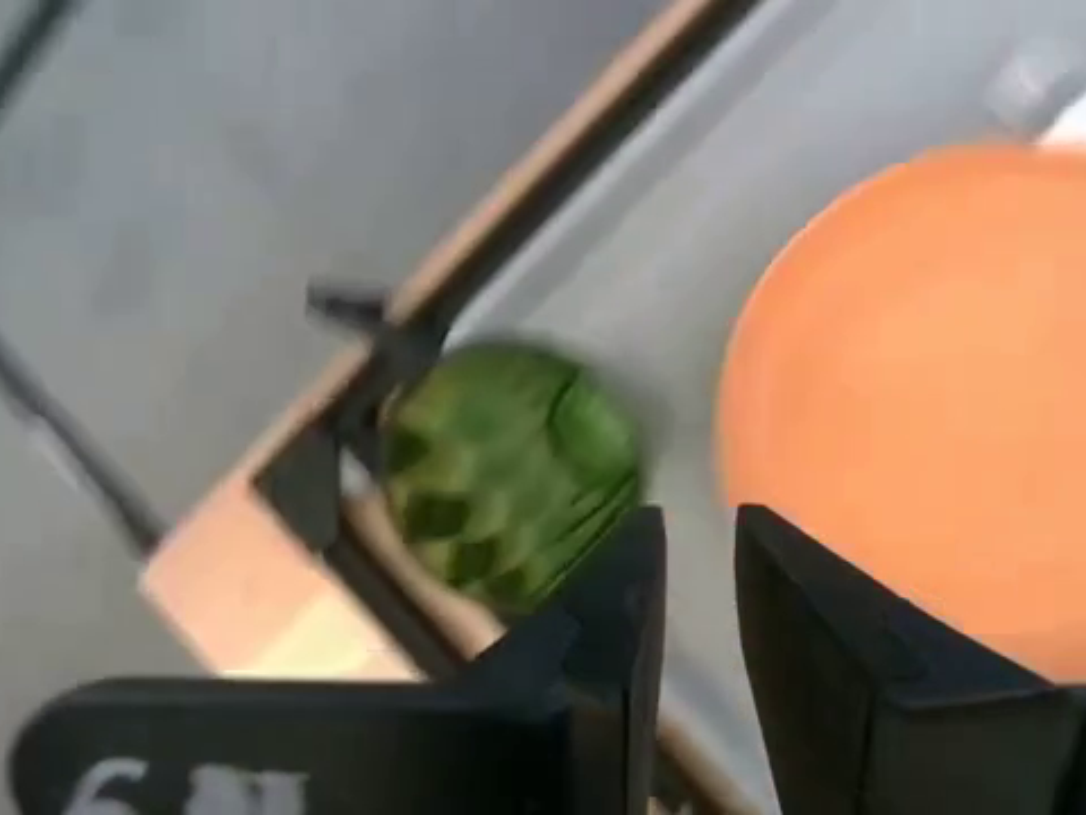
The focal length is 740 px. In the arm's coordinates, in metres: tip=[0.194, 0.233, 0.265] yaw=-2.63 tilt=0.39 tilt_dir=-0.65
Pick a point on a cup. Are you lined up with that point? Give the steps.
Cup: pixel (512, 472)
Where the gripper would land: (731, 457)
Offset right in the image: about -0.110 m
Offset up in the image: about -0.008 m
Image right, in the arm's axes = (cos(yaw), sin(yaw)) = (cos(-2.63), sin(-2.63)) = (-0.872, -0.490)
Image up, in the arm's axes = (-sin(yaw), cos(yaw)) = (0.490, -0.872)
Move = offset right * image right + offset up * image up = -0.110 * (-0.872, -0.490) + (-0.008) * (0.490, -0.872) = (0.092, 0.061) m
New position = tip + move = (0.194, 0.233) + (0.092, 0.061) = (0.286, 0.294) m
Length of the move = sqrt(0.092^2 + 0.061^2) = 0.110 m
Lined up (within 0.02 m)? 0.110 >= 0.02, so no
